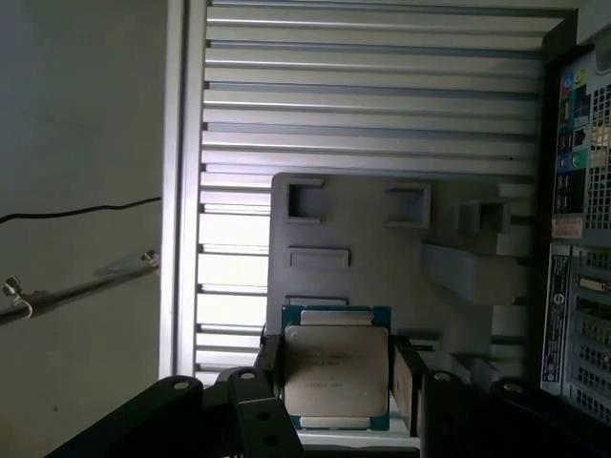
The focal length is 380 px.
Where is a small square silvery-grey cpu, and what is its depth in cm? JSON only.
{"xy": [336, 364], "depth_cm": 15.5}
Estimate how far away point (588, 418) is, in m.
0.09
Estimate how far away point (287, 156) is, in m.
0.36
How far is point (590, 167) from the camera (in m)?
0.30
